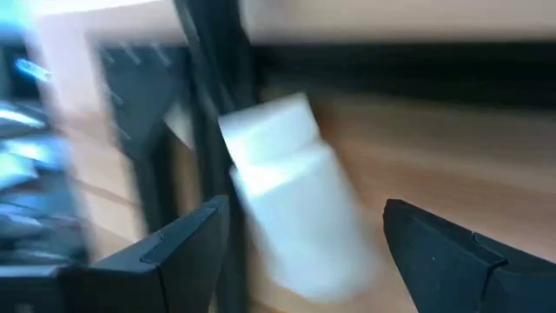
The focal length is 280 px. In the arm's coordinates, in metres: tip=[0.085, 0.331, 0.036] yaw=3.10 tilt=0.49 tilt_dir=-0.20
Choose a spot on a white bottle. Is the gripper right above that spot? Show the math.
White bottle: pixel (288, 176)
Spot straight below the gripper: (311, 203)
Offset right in the image ≈ -0.008 m
Offset up in the image ≈ 0.012 m
Image right, in the arm's axes = (cos(yaw), sin(yaw)) = (cos(3.10), sin(3.10)) = (-0.999, 0.042)
Image up, in the arm's axes = (-sin(yaw), cos(yaw)) = (-0.042, -0.999)
Move = offset right × image right + offset up × image up = -0.008 × (-0.999, 0.042) + 0.012 × (-0.042, -0.999) = (0.007, -0.012) m
New position = tip + move = (0.085, 0.331) + (0.007, -0.012) = (0.092, 0.319) m
Length of the move = √(0.007² + (-0.012)²) = 0.014 m
Lined up (within 0.02 m)? 0.014 < 0.02, so yes
